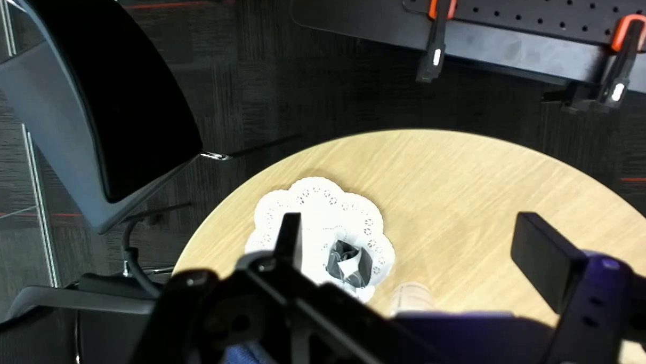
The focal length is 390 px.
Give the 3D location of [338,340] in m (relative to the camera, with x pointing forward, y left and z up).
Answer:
(0.081, -0.003, -0.033)

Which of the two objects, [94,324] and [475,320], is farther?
[94,324]

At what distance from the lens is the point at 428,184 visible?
0.571m

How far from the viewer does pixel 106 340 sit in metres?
1.086

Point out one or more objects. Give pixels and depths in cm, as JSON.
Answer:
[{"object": "cup", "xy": [409, 298], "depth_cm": 55.9}]

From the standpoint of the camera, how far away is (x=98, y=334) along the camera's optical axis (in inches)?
42.82

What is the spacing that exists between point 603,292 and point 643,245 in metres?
0.580

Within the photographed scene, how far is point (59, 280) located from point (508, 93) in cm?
190.8

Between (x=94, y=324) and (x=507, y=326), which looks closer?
(x=507, y=326)

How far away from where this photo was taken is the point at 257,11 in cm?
130.6

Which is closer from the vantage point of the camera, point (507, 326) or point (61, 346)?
point (507, 326)

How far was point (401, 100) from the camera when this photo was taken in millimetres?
1284

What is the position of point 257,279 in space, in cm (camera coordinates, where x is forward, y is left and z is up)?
(11.0, 1.8, -2.7)

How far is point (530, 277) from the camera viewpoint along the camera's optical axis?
0.144 m

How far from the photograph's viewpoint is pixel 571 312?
87 millimetres

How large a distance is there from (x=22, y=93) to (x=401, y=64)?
40.72 inches

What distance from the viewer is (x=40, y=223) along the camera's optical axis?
1.654 metres

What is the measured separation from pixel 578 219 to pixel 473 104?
77.8 cm
